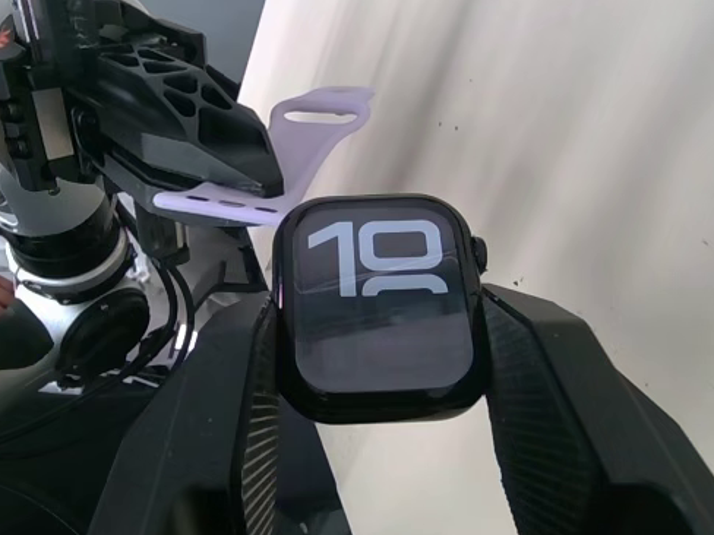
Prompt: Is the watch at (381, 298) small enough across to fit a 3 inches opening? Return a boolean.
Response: true

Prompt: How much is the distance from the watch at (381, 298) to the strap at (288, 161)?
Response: 4.7 centimetres

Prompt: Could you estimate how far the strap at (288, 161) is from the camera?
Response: 12.8 centimetres

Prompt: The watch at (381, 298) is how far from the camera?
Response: 9.5 centimetres

